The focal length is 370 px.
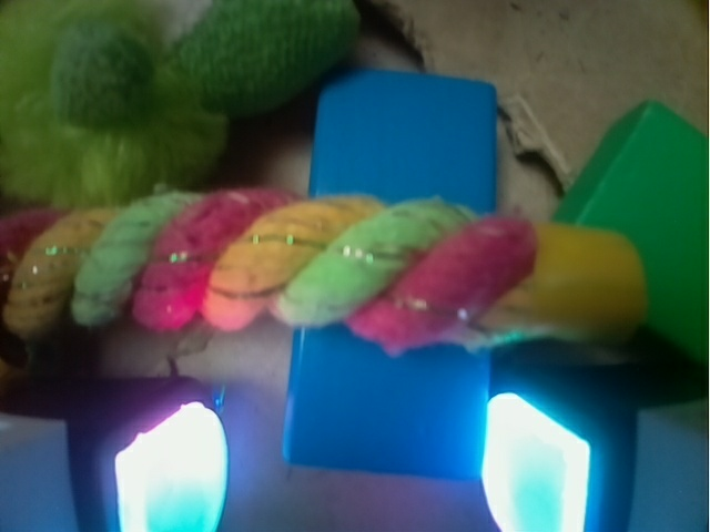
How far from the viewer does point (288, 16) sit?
0.052m

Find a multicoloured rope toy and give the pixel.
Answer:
(288, 272)

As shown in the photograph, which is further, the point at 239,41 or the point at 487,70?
the point at 487,70

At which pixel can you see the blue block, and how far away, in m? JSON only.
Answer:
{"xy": [393, 167], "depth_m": 0.062}

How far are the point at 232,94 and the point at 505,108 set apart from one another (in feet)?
0.175

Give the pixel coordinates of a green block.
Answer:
(649,211)

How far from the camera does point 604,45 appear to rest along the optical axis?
0.244ft

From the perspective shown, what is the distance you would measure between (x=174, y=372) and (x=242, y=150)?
4.8 cm

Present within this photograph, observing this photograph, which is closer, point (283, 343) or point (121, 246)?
point (121, 246)

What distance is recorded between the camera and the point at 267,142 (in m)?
0.077

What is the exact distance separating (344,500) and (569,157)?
79mm

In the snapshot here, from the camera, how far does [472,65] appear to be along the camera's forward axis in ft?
0.245

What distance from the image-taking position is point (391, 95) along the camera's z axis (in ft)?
0.208

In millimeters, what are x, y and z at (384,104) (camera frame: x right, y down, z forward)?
(8, -29, 63)

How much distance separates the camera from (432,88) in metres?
0.063

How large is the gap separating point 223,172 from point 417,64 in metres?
0.048

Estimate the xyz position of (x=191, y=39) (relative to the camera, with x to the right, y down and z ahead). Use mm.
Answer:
(-22, -35, 53)

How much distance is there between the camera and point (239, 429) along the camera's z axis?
0.069 m

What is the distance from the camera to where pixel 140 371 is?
0.236ft
